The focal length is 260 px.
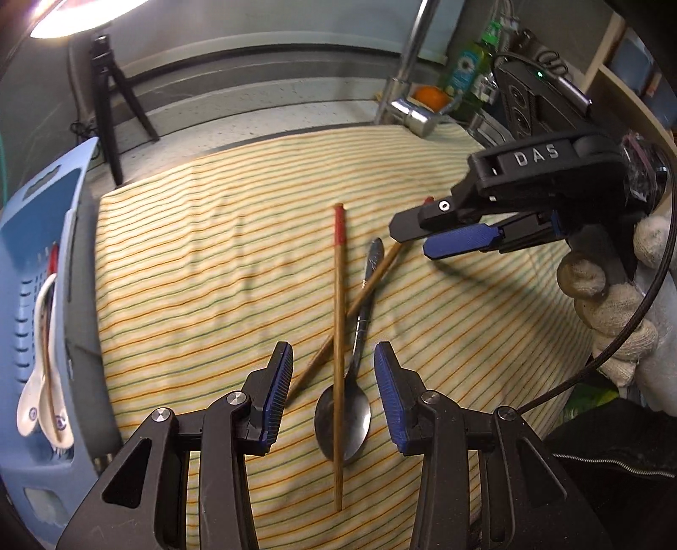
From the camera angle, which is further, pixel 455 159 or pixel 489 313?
pixel 455 159

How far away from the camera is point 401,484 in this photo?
0.123 metres

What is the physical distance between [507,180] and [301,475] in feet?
0.587

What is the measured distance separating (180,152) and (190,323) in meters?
0.269

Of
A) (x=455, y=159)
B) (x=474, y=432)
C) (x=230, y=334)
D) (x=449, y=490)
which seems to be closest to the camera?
(x=449, y=490)

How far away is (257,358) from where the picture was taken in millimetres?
152

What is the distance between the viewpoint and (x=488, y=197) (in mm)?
99

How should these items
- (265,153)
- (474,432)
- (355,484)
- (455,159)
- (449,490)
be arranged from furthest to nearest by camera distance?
(455,159) → (265,153) → (355,484) → (474,432) → (449,490)

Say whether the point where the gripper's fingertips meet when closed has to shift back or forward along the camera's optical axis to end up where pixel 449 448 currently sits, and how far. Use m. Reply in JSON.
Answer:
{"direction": "back", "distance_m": 0.077}

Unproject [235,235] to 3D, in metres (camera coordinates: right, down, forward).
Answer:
(-0.076, -0.035, 0.189)

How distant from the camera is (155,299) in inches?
6.08

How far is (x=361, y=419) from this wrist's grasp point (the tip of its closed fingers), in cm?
5.2

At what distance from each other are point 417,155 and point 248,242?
0.749ft

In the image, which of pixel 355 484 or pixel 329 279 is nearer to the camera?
pixel 355 484

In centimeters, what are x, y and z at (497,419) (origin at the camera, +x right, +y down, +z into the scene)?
(5.1, 4.3, 6.1)

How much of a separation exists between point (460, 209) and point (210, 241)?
0.569 feet

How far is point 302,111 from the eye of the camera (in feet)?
1.202

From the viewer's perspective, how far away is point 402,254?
0.678ft

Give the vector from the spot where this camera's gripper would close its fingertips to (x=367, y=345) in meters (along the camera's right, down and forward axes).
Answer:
(0.022, 0.008, 0.037)

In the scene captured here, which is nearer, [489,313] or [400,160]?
[489,313]

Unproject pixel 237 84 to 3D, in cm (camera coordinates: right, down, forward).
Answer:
(-15.2, -30.9, 30.1)

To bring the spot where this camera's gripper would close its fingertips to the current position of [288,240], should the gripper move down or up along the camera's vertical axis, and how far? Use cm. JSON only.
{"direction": "up", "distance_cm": 6.6}

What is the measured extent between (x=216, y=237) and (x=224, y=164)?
0.304 feet

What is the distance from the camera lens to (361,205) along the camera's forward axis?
0.734 ft

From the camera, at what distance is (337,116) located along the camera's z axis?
1.226 ft

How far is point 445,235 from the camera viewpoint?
18.3cm

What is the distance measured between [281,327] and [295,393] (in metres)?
0.043
